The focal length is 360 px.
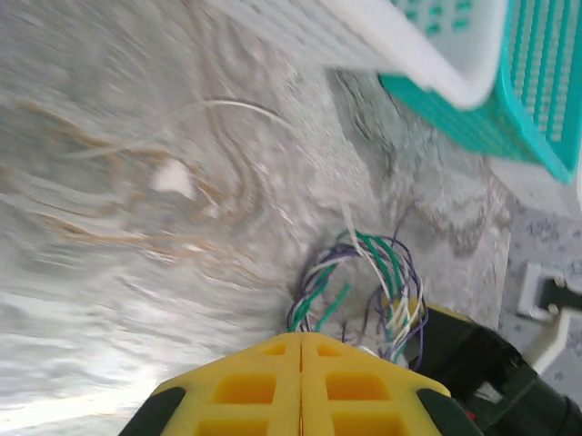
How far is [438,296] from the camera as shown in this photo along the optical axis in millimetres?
407

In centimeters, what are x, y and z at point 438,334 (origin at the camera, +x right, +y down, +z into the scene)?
(10.3, 8.4, 25.6)

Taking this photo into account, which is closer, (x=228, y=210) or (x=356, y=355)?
(x=356, y=355)

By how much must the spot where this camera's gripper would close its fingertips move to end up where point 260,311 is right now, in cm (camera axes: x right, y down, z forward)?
(-2.3, 2.4, 13.3)

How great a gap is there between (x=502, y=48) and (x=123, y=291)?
0.229 m

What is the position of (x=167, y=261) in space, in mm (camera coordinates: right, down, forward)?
(-65, 22, 181)

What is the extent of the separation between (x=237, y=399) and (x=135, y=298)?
120 millimetres

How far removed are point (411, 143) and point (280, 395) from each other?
0.315 meters

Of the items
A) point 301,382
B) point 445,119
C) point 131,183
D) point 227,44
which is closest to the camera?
point 301,382

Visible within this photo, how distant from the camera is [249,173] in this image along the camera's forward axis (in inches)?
8.32

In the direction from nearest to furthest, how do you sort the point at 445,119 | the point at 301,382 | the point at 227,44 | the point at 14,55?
1. the point at 301,382
2. the point at 14,55
3. the point at 227,44
4. the point at 445,119

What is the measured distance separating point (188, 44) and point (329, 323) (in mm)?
210

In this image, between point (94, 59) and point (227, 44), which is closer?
point (94, 59)

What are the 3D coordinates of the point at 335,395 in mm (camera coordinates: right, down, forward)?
(8, 35, 70)

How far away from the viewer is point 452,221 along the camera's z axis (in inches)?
16.35

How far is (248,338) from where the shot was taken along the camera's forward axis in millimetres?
221

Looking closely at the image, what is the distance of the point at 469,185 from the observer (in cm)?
44.3

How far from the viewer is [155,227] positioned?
0.573ft

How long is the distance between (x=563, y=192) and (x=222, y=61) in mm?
408

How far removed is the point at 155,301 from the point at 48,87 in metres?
0.104

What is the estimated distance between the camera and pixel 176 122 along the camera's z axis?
0.583 feet

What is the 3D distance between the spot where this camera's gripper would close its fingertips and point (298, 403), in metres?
0.034

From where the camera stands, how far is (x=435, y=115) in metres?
0.312

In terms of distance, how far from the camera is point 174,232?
0.182m

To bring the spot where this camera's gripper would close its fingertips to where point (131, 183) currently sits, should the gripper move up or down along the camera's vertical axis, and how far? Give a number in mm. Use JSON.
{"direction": "up", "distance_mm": 51}

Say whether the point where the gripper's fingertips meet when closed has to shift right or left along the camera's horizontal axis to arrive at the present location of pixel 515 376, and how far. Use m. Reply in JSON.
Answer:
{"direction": "right", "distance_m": 0.132}

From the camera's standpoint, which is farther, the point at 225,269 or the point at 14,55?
the point at 225,269
